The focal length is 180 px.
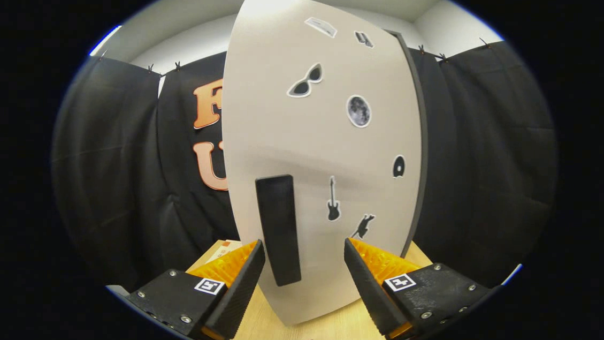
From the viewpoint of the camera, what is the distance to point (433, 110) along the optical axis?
73.7 centimetres

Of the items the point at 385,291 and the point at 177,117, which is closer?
the point at 385,291

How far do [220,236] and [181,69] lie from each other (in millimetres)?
1207

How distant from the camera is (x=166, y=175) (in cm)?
76.0

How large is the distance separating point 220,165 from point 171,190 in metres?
0.378

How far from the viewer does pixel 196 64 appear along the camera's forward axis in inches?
28.37

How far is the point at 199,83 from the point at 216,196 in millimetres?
714

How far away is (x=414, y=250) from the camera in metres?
0.593

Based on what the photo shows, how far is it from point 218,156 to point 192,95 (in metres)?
0.449

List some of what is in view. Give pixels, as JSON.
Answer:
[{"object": "pale cabinet door", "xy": [278, 104]}, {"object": "disc-shaped sticker", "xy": [398, 166]}, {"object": "round moon sticker", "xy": [358, 111]}, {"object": "small dark sticker", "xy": [364, 38]}, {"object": "dark animal silhouette", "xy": [364, 226]}, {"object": "guitar sticker", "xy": [332, 203]}]

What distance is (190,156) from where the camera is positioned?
0.779 metres

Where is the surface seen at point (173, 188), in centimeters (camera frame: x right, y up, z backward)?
(-70.9, -11.8, -77.4)

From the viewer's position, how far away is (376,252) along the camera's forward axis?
0.364 ft

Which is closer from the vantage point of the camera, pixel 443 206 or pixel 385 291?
pixel 385 291

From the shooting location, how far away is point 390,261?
94 millimetres

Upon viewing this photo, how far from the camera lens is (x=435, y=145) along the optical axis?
0.767 metres

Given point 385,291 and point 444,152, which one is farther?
point 444,152

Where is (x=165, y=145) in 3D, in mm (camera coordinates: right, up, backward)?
(-768, 157, -752)
